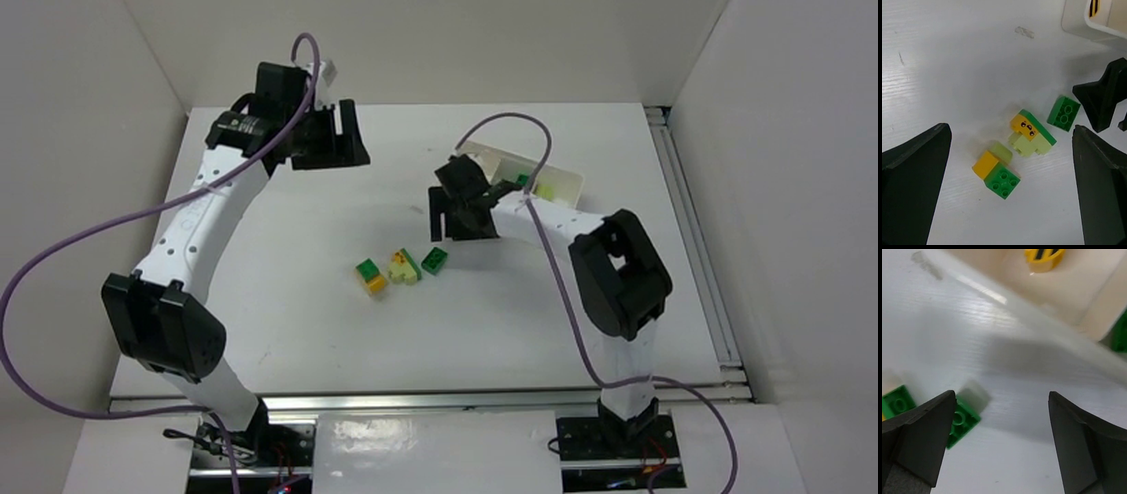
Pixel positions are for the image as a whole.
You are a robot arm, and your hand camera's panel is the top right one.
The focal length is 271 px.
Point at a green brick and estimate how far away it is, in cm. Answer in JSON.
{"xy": [1062, 112], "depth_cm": 41.2}
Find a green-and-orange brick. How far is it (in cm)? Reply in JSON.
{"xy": [997, 174], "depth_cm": 32.9}
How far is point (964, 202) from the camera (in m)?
0.398
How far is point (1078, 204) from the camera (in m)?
0.460
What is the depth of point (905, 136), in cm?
36.4
